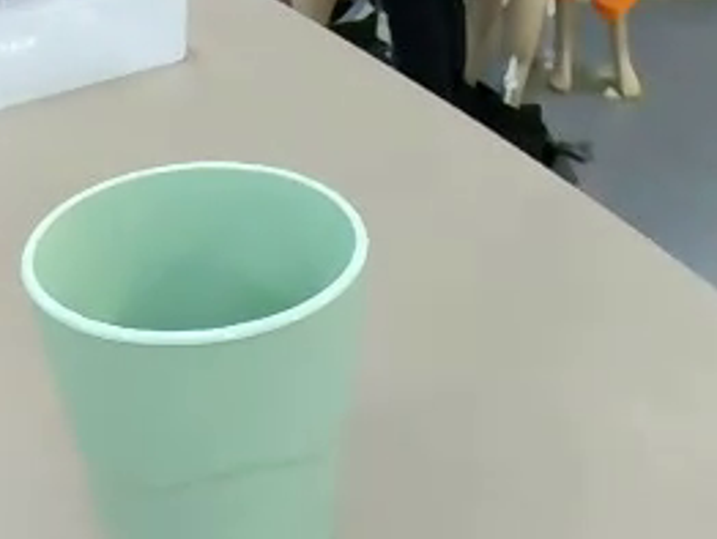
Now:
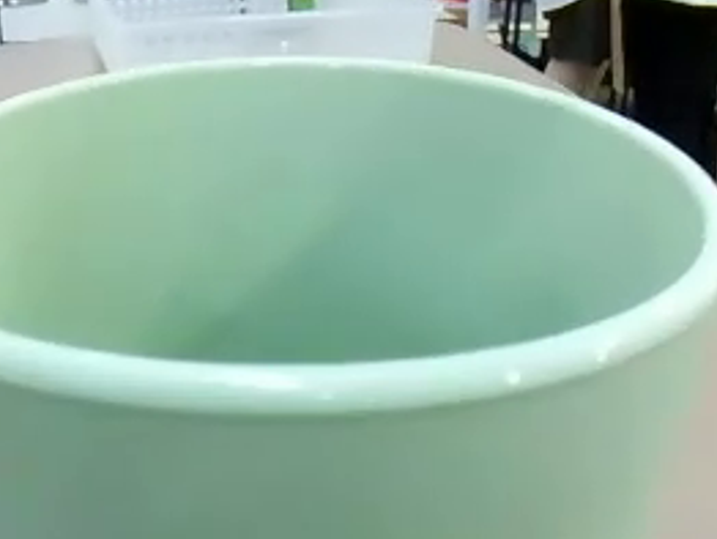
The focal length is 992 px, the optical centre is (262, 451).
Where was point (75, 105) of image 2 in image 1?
[73, 204]
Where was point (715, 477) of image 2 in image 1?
[435, 313]
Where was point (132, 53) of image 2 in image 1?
out of view
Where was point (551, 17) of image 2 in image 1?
out of view
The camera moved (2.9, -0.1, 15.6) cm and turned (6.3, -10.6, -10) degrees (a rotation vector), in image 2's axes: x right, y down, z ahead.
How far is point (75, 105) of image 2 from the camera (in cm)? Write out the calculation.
Match in image 1: (73, 204)
Lens distortion: too large to triangulate
Estimated depth ≈ 10.6 cm
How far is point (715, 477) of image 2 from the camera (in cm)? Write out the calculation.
Match in image 1: (435, 313)
Lens distortion: too large to triangulate
Estimated depth ≈ 31.2 cm
